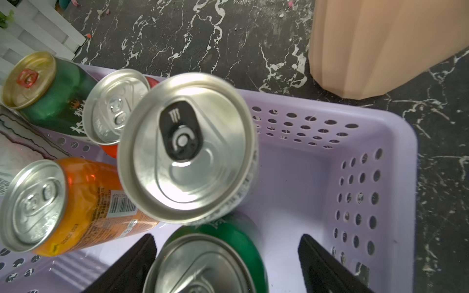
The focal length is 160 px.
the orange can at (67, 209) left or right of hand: left
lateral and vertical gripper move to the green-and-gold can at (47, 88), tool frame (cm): 15.6 left, 6.9 up
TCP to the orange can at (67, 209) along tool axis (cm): 1.5
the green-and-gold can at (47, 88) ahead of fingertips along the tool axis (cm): 8.4
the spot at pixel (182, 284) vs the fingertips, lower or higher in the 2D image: lower
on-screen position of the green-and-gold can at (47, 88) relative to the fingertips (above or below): above
